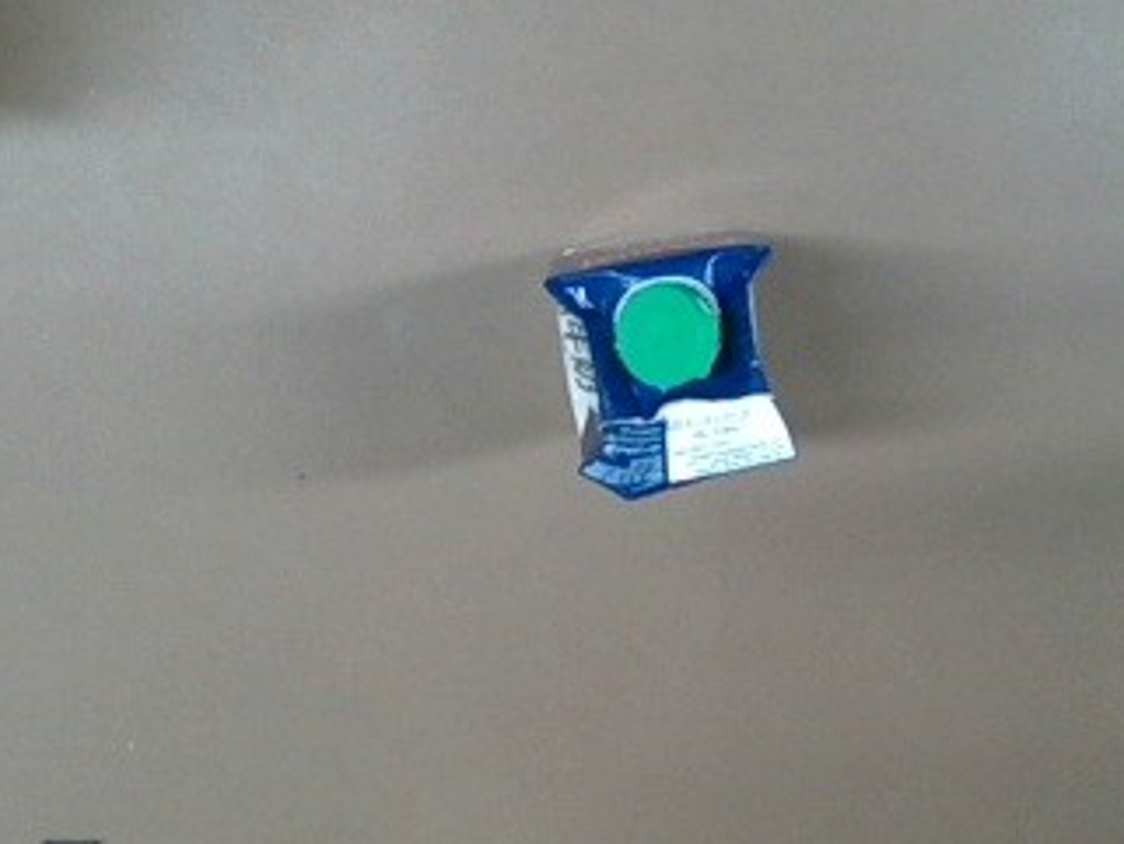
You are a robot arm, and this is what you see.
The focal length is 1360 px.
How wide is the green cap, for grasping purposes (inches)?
1.2
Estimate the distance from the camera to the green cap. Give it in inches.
15.9
